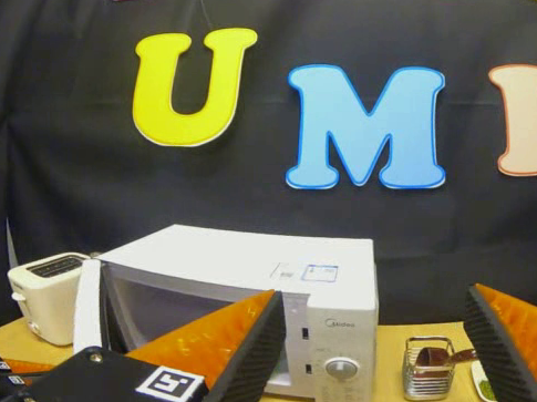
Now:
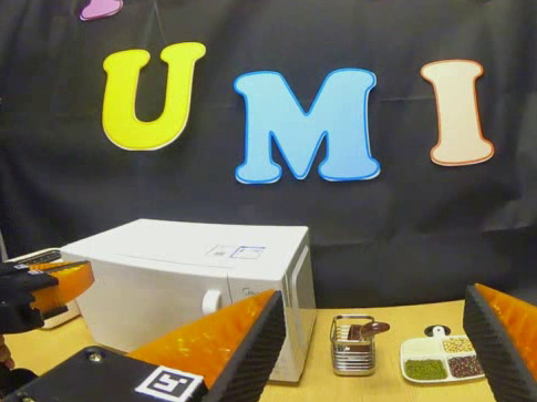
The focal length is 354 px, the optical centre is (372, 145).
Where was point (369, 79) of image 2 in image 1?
[437, 79]
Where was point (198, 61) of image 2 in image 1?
[248, 49]
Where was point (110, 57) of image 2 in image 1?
[144, 40]
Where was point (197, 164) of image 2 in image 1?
[242, 164]
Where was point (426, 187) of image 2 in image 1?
[492, 198]
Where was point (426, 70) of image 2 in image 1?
[495, 74]
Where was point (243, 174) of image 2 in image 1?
[294, 178]
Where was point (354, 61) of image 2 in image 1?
[422, 59]
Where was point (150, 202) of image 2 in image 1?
[186, 205]
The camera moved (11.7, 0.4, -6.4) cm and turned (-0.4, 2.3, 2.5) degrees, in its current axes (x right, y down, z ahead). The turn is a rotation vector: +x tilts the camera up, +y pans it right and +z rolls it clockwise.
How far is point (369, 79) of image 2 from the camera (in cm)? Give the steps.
Match in image 1: (437, 79)
Lens distortion: too large to triangulate
Estimated depth ~ 84.9 cm
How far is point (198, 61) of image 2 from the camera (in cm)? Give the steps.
Match in image 1: (248, 49)
Lens distortion: too large to triangulate
Estimated depth ~ 80.7 cm
